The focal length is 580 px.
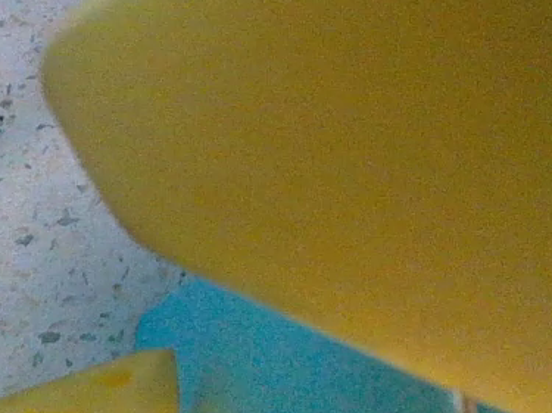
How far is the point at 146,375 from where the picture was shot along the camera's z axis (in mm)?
81

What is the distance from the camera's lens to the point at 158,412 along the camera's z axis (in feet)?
0.261

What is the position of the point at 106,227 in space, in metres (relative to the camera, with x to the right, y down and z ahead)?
(-0.048, 0.006, 0.162)

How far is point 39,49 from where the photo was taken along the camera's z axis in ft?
0.557

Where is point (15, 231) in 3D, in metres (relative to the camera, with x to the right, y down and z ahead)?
(-0.069, 0.007, 0.151)

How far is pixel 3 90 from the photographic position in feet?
0.530

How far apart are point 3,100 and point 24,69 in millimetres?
12

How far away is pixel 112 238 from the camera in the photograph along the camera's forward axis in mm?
162

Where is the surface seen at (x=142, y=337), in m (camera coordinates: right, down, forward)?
(-0.033, 0.033, 0.145)

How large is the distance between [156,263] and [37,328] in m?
0.036

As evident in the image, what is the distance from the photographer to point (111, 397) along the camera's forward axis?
2.92 inches

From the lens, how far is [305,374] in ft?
0.236

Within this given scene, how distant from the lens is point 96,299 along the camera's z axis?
6.09 inches

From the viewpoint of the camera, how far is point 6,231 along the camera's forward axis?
151 mm
